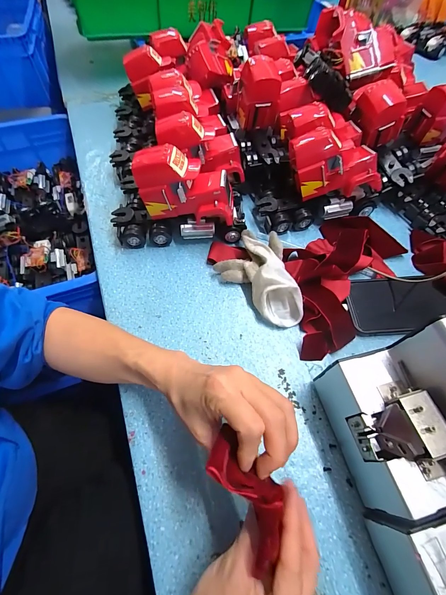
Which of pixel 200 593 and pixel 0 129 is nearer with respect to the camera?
pixel 200 593

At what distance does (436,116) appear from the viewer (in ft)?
1.518

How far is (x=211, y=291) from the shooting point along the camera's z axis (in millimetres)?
387

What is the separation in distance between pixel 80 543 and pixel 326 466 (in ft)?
0.923

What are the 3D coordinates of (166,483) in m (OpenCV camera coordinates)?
(-0.056, 0.184, 0.274)

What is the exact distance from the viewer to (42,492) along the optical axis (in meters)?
0.335

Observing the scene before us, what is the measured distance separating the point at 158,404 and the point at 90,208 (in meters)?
0.339

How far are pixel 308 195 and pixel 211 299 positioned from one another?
0.716ft

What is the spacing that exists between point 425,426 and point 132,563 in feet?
1.077

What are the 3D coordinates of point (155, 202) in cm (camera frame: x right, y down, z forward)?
(-9.1, -12.9, 37.5)

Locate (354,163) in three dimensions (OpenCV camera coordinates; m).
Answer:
(0.188, -0.192, 0.397)

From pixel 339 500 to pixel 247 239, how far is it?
0.315 m

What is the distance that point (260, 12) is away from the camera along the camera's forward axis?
24.22 inches

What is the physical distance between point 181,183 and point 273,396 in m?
0.280

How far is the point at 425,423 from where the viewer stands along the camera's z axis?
21.2 cm

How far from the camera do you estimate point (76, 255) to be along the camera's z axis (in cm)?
51.4

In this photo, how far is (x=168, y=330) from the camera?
357mm

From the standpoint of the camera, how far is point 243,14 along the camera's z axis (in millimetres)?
611

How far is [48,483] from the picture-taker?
345 mm

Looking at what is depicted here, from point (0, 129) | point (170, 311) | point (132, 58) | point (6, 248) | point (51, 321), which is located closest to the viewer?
point (51, 321)

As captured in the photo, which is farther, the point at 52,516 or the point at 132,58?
the point at 132,58

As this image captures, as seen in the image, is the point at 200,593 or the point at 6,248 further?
the point at 6,248

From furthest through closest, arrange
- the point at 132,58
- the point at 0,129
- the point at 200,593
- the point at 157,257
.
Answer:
the point at 0,129 > the point at 132,58 > the point at 157,257 > the point at 200,593
